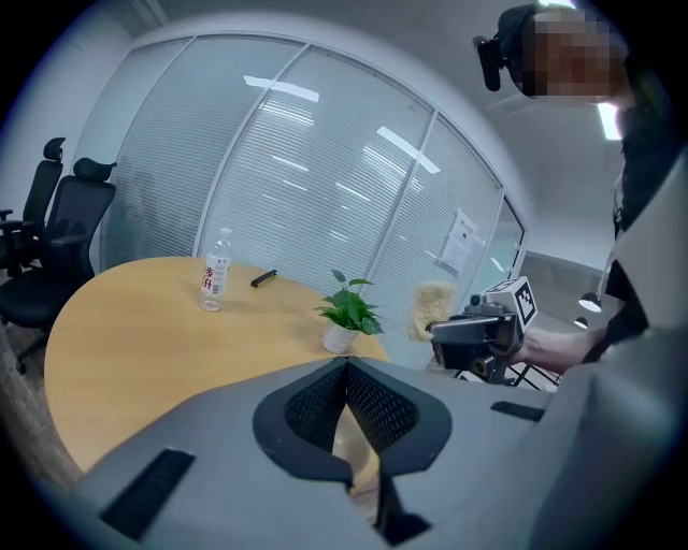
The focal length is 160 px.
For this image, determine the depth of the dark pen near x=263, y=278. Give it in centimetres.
Estimated at 70.7 centimeters.
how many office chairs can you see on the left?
There are two office chairs on the left.
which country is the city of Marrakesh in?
Marrakesh is in Morocco.
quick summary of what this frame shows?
A gripper's view of an office with a round-edged wooden table, a few items on it, glass partitions behind, and a person at the right holding another gripper device.
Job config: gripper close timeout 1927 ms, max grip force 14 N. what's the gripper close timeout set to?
The gripper close timeout is 1927 ms.
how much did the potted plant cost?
Can't tell from the photo.
